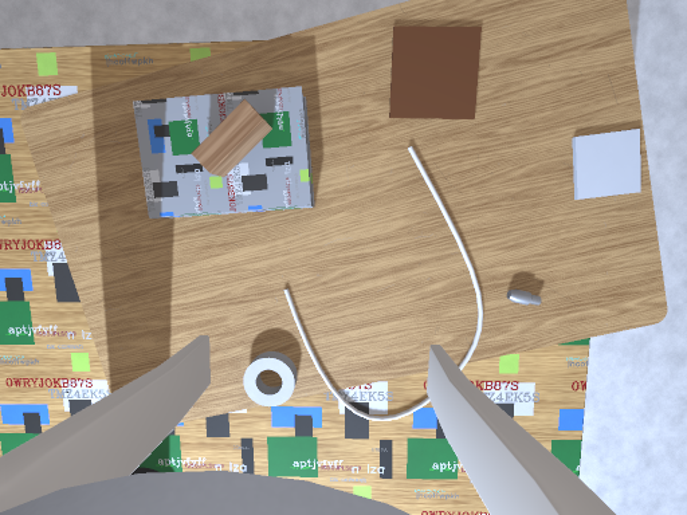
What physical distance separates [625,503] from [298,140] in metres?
1.545

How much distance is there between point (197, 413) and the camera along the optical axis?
435 millimetres

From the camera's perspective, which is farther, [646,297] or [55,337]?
[55,337]

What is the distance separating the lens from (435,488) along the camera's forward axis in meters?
0.436

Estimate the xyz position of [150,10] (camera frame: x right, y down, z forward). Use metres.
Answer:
(-0.555, -0.714, 0.982)

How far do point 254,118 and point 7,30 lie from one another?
49.44 inches

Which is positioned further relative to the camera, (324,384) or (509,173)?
(324,384)

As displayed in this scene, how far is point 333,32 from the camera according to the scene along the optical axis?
0.373 meters

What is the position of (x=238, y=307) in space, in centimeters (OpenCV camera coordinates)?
(-12.8, 6.1, 41.6)

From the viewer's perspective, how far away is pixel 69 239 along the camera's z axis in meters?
0.413

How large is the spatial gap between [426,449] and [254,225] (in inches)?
13.83

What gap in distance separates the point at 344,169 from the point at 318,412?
30.0 centimetres

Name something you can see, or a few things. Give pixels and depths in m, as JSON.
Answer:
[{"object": "book", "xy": [248, 180], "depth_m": 0.365}, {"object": "plug", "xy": [523, 297], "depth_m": 0.386}, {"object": "tile", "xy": [435, 73], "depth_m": 0.370}, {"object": "block", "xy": [232, 140], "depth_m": 0.324}]

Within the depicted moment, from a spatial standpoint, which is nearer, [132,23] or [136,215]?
[136,215]

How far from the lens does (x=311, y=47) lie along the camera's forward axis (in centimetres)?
37.6

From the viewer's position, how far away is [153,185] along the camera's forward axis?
14.52 inches

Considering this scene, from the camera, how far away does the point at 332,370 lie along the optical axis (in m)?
0.421

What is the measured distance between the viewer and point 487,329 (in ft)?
1.337
